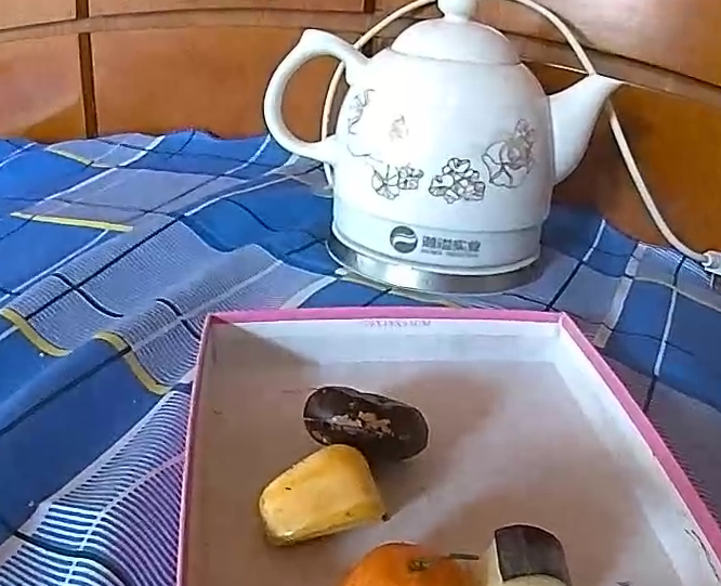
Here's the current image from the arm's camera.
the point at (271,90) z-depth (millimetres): 449
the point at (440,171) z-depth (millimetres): 397
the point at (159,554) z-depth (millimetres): 211
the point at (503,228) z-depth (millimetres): 419
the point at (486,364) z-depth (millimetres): 344
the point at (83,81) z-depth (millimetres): 780
